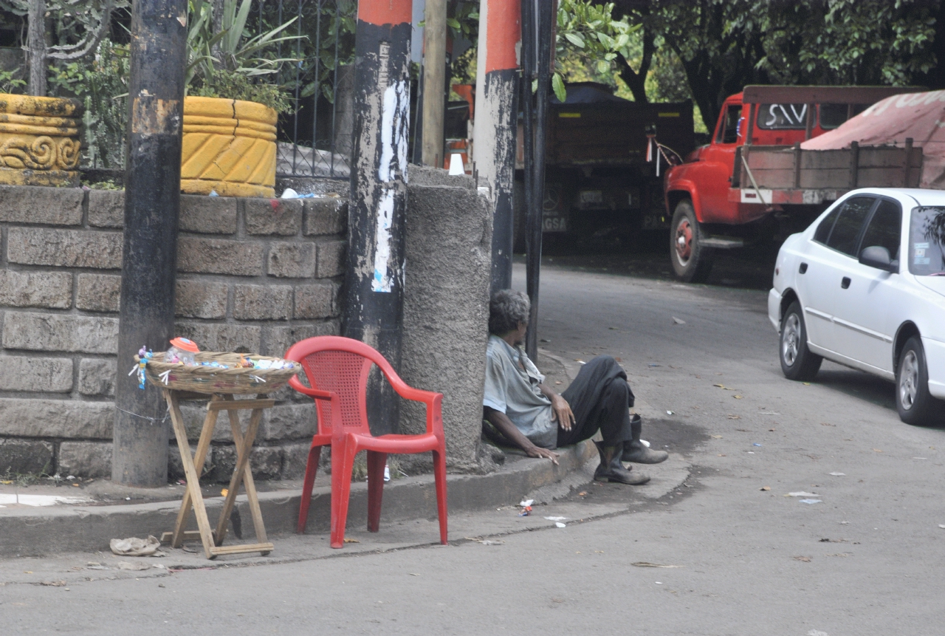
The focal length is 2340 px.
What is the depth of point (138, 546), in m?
9.320
